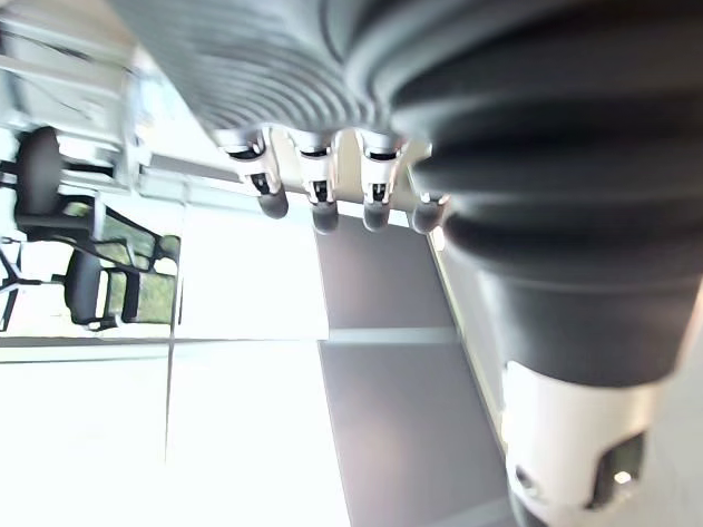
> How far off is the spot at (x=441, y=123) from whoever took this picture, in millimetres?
approx. 65 millimetres
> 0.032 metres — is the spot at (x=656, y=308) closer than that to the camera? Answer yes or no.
no
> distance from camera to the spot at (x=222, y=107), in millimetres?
approx. 98 millimetres
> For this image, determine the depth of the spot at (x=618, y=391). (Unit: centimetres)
approx. 7.7 centimetres
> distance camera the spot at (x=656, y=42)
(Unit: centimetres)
approx. 4.4 centimetres
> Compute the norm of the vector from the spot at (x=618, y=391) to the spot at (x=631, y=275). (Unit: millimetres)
approx. 40 millimetres
